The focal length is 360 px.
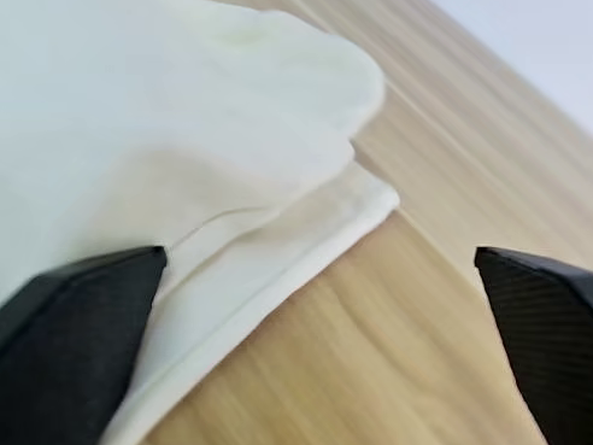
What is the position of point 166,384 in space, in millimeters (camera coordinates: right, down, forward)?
(-32, 39, 87)

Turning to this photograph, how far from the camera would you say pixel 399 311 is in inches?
5.31

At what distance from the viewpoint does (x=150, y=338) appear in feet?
0.301

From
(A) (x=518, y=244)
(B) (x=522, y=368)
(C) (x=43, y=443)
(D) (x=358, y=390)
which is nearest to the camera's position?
(C) (x=43, y=443)

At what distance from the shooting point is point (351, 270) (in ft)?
0.440

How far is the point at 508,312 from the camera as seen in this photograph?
0.086 m

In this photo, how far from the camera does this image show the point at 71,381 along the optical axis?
0.063 metres

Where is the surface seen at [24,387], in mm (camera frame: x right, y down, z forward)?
(-41, 25, 53)

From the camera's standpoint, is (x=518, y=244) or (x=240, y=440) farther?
(x=518, y=244)

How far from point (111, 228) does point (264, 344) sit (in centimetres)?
5.2

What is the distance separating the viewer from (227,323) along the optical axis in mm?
100

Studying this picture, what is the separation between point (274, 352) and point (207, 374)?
20mm

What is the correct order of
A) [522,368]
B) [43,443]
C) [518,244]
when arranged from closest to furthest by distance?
1. [43,443]
2. [522,368]
3. [518,244]

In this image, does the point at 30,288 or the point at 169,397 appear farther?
the point at 169,397

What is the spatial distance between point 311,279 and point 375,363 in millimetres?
34

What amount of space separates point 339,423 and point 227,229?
2.52 inches

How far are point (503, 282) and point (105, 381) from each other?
9.0 cm

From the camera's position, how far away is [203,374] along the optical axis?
92 mm

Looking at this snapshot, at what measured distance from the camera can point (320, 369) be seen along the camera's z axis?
0.108 meters

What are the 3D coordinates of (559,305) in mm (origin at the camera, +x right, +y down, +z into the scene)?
(47, 15, 66)

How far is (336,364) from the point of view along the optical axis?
11.1cm

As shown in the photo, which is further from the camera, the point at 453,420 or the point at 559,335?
the point at 453,420
